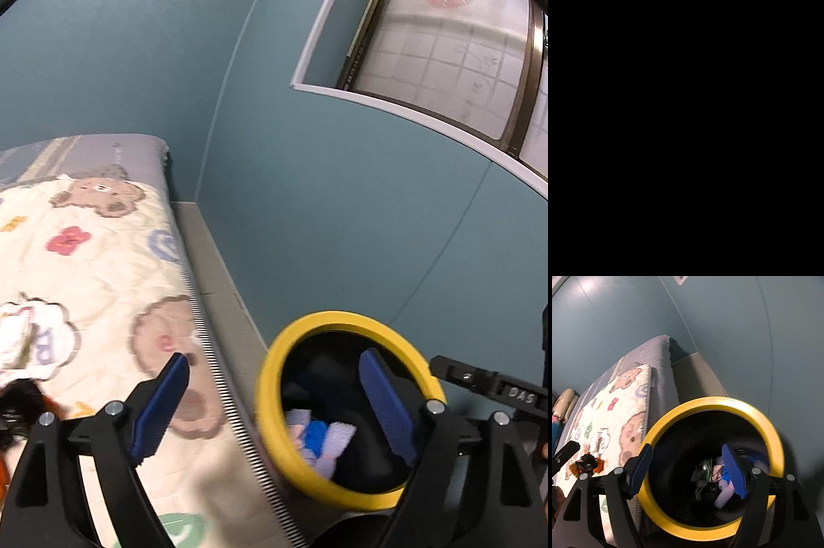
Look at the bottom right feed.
(1) Which one is more distant from the lens: the green snack wrapper at pixel (707, 469) or the grey mattress at pixel (660, 360)?
Solution: grey mattress
(2) Which one is more distant from the lens: pixel (608, 441) or pixel (725, 313)?
Solution: pixel (608, 441)
(3) Which one is more distant from the lens: pixel (726, 432) or pixel (729, 335)?
Solution: pixel (729, 335)
(4) Which one is more distant from the lens: pixel (658, 491) or pixel (715, 378)?
Solution: pixel (715, 378)
